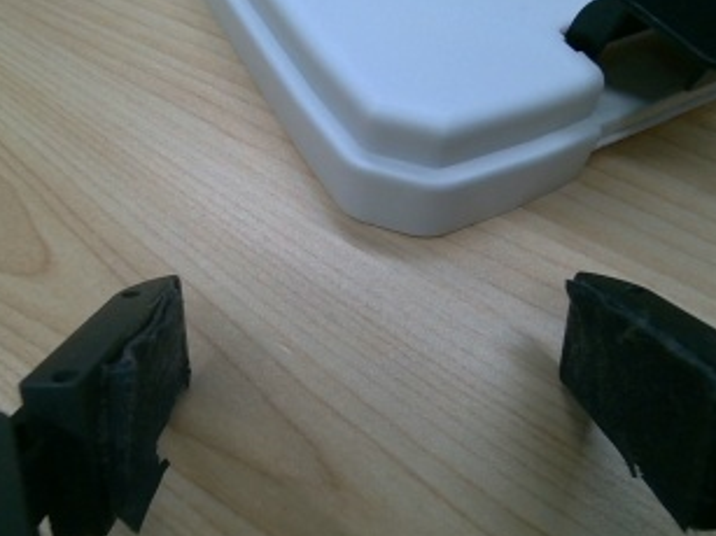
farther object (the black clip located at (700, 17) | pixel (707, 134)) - Pixel (707, 134).
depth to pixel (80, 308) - 107 mm.
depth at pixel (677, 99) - 125 mm.
